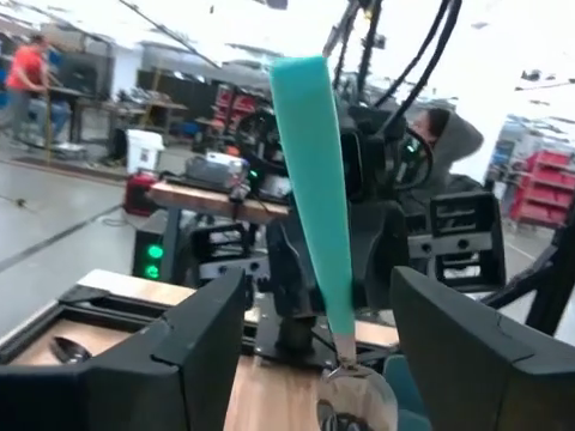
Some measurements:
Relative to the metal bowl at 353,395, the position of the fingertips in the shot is higher.
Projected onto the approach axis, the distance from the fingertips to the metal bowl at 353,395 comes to 3 centimeters.
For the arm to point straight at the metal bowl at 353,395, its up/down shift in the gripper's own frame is 7 centimeters down.
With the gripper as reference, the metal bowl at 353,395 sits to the right.
